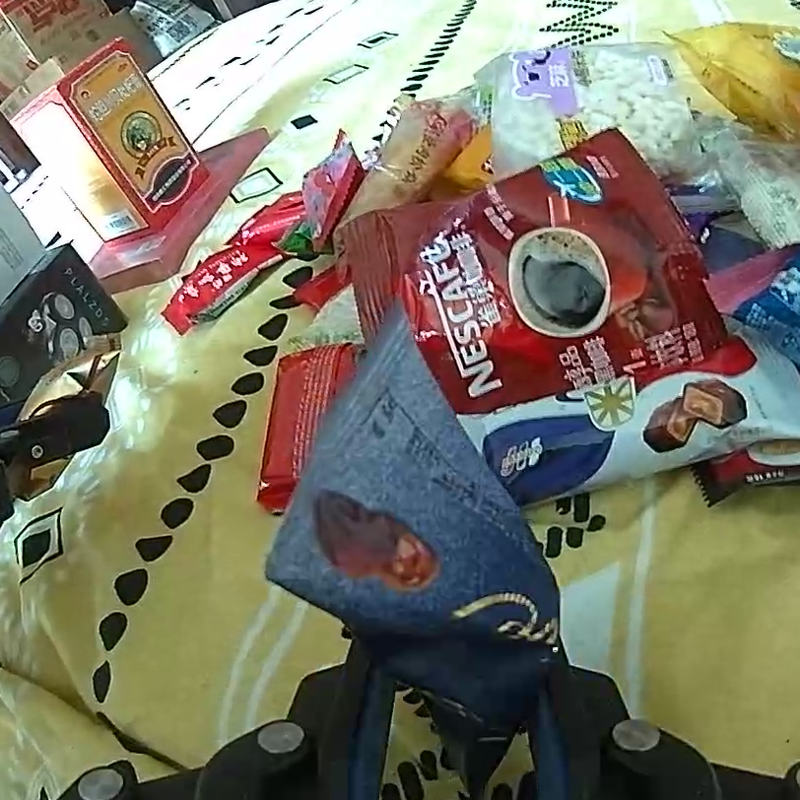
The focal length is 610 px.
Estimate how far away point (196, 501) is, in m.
0.22
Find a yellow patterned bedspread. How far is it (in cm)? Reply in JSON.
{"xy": [729, 647], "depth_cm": 12.6}
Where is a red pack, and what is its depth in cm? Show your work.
Location: (312, 376)
Edge pixels: (258, 484), (326, 346)
Apparent size = √((326 − 258)² + (484 − 346)²) = 154 px
True size ≈ 5.5 cm
Depth = focal length × true size ÷ apparent size = 610 × 5.5 ÷ 154 = 21.8 cm
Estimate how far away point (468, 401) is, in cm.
18.6
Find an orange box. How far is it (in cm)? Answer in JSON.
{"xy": [100, 127], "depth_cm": 30.6}
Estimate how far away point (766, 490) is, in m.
0.15
